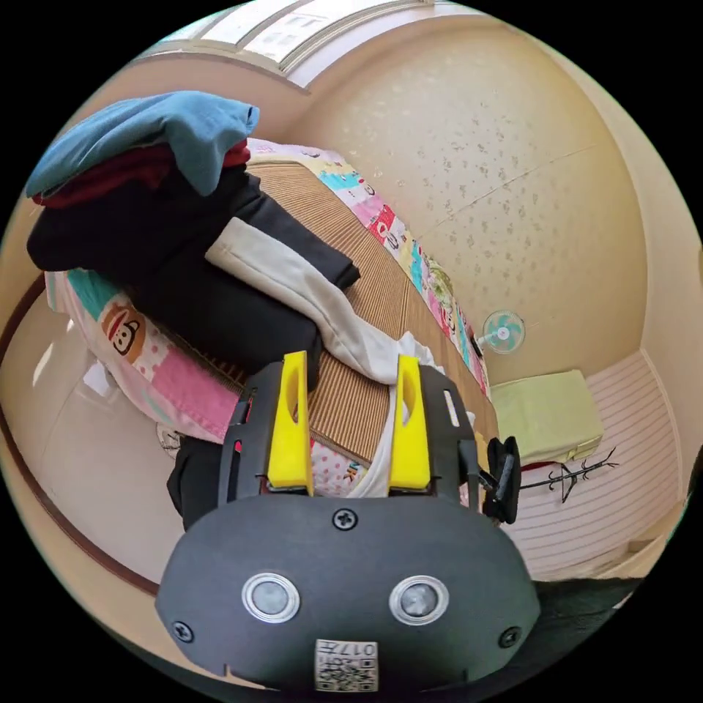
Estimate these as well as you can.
<question>Could you estimate how far the fan seen at column 501, row 331 is from the camera (millimeters)? Roughly is fine.</question>
<answer>Its depth is about 1891 mm.</answer>
<question>Could you estimate how far the black garment seen at column 220, row 307 is from the camera (millimeters)? Roughly is fine.</question>
<answer>Its depth is about 312 mm.</answer>
<question>Could you estimate how far the spot at column 203, row 447 is from the camera (millimeters)? Roughly is fine.</question>
<answer>Its depth is about 326 mm.</answer>
